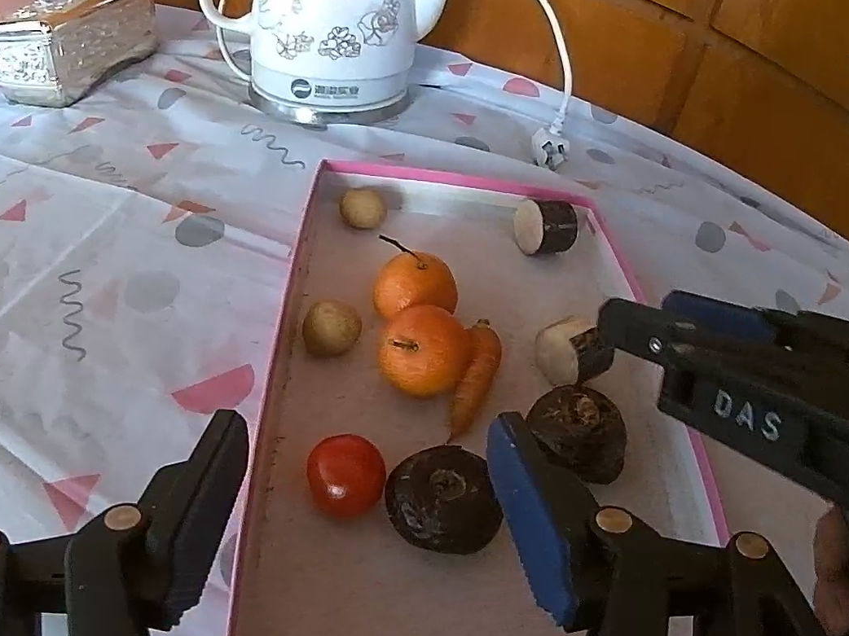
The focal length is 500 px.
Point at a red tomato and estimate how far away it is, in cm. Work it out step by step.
Location: (345, 474)
Edge pixels: (308, 488), (385, 463)
Size in pixels = sqrt((385 - 308)^2 + (488 - 463)^2) = 81 px
Real size: about 2.9 cm
Depth = focal length * real size / size in pixels = 500 * 2.9 / 81 = 17.9 cm
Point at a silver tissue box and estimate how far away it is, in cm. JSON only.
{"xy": [72, 41], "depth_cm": 38.1}
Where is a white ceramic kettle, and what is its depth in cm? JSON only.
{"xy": [334, 15], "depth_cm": 34.4}
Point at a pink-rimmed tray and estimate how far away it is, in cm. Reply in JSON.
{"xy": [281, 337], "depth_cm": 20.4}
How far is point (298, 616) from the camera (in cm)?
14.4
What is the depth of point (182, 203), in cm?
30.4
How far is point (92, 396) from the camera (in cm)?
19.6
